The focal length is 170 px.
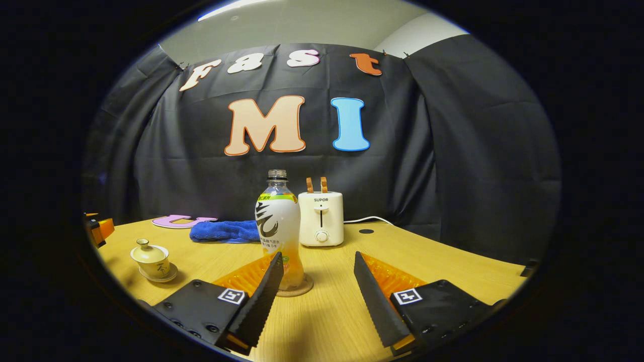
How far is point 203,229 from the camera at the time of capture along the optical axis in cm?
42.3

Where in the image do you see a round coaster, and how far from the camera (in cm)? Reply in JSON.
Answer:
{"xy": [300, 290], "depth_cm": 21.4}

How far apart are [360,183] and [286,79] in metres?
0.818

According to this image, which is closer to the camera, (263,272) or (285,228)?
(263,272)

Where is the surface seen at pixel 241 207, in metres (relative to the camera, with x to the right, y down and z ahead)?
(-0.427, 0.135, 0.778)

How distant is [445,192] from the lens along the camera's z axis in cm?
76.7

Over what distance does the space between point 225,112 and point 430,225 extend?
1439mm

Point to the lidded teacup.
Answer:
(150, 255)

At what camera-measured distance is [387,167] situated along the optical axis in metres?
0.837

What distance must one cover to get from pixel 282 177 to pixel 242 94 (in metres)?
0.854

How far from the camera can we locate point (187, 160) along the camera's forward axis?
0.709 metres

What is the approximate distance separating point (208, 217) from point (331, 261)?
2.597ft

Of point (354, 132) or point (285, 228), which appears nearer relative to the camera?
point (285, 228)

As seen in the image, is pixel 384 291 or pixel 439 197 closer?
pixel 384 291

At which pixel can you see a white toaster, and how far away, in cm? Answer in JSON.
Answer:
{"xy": [320, 218], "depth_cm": 44.4}

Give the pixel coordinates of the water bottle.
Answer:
[278,229]

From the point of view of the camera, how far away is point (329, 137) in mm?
806

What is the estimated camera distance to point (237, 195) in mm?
769

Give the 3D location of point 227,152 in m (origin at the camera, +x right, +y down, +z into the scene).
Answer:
(-0.488, -0.193, 0.715)

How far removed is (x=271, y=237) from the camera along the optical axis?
0.193 m

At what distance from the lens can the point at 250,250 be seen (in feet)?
1.313
